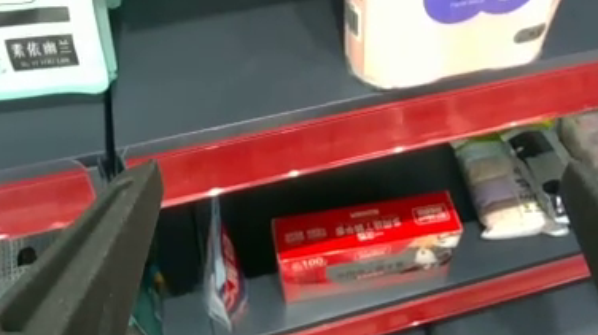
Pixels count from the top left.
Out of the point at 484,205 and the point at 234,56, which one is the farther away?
The point at 484,205
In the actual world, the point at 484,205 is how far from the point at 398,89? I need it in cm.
About 45.9 cm
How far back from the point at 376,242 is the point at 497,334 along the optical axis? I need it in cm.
About 40.7 cm
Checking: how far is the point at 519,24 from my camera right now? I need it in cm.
About 36.6 cm
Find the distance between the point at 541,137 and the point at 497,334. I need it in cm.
About 46.4 cm
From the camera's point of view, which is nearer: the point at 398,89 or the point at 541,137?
The point at 398,89
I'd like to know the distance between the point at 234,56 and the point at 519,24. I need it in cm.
About 21.4 cm
